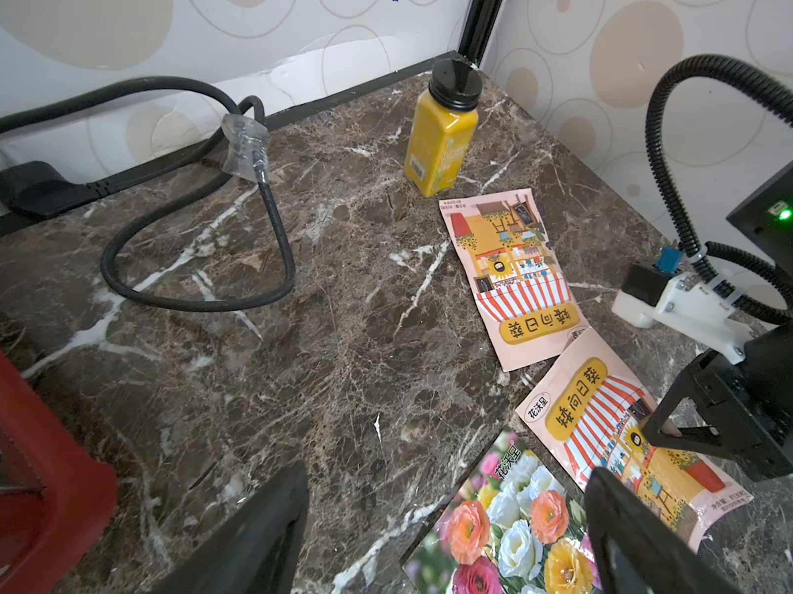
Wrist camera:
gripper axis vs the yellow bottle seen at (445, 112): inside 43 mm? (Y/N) N
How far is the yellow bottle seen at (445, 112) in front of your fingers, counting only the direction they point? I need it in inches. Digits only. 9.7
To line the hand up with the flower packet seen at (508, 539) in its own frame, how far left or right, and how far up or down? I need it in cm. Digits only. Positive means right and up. (4.5, -15.8)
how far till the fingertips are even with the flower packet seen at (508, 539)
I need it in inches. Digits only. 2.9
